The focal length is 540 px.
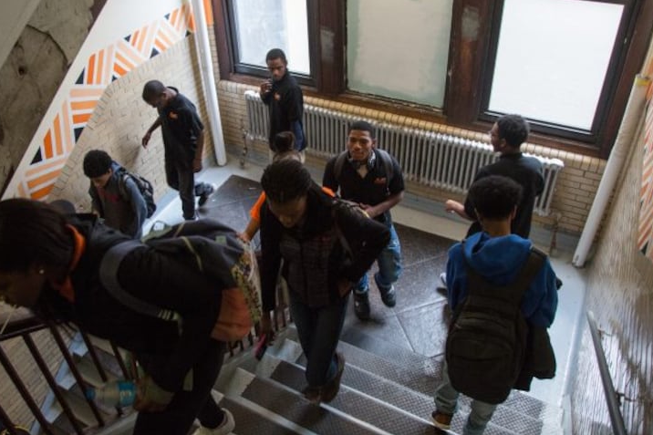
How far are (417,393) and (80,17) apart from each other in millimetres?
4147

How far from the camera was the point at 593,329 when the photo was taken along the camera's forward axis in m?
2.87

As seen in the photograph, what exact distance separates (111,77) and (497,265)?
4297 mm

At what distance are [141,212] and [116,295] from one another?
2922mm

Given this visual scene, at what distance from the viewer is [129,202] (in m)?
4.55

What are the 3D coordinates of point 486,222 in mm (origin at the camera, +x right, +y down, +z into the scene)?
(738, 21, 2466)

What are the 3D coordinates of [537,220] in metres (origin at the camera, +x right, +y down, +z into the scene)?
(2.13, 0.03, 5.40)

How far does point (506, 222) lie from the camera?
2442mm

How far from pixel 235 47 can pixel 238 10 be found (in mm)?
423

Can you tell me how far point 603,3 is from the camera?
4347mm

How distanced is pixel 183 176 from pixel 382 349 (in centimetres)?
272

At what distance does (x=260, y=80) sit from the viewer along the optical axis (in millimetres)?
6369

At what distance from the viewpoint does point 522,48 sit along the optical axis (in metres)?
4.86

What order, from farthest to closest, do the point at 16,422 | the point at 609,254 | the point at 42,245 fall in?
the point at 16,422 → the point at 609,254 → the point at 42,245

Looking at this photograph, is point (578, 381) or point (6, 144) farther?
point (6, 144)

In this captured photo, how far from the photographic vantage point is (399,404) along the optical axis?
337 centimetres

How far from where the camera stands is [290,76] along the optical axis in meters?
5.18

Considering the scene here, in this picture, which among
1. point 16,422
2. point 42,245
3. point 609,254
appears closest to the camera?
point 42,245

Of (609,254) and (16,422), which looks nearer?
(609,254)

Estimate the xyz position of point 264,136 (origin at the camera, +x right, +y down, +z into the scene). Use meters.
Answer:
(-0.77, -1.00, 6.61)

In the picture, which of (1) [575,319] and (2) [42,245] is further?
(1) [575,319]

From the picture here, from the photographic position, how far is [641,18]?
13.8 feet

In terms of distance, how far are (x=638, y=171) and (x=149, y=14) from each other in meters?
4.64
